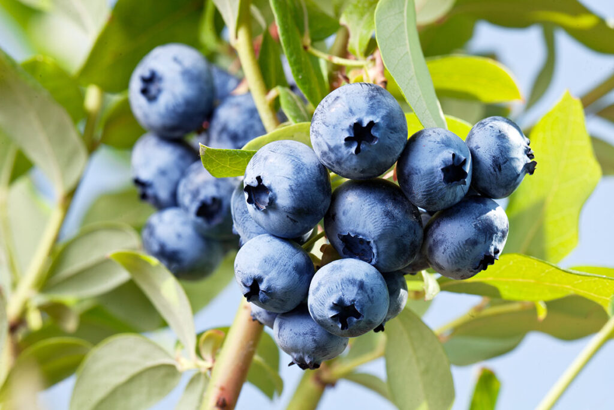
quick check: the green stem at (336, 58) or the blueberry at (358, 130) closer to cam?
The blueberry is in front.

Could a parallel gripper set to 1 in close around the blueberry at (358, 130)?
yes

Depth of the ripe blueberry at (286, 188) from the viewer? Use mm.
Its depth is about 146 mm.

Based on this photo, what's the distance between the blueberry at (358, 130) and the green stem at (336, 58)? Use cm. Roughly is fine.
Roughly 4 cm.

